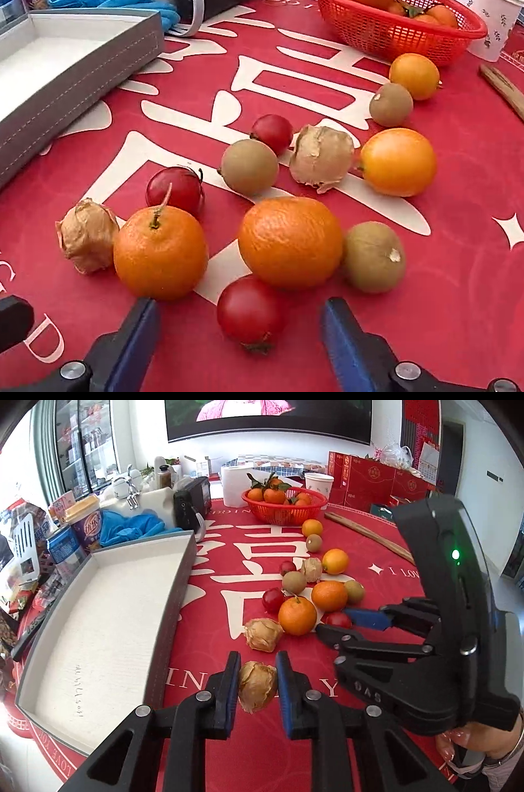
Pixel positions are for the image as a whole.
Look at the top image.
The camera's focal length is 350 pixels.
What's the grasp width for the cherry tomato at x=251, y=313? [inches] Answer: About 1.0 inches.
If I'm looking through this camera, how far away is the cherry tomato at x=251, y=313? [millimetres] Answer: About 108 millimetres.
